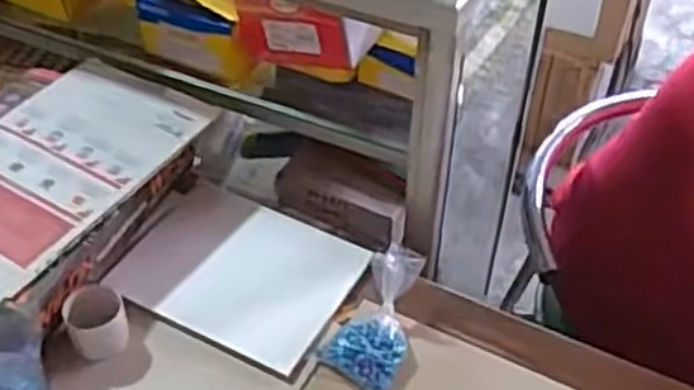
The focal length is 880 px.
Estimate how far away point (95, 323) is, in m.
0.887
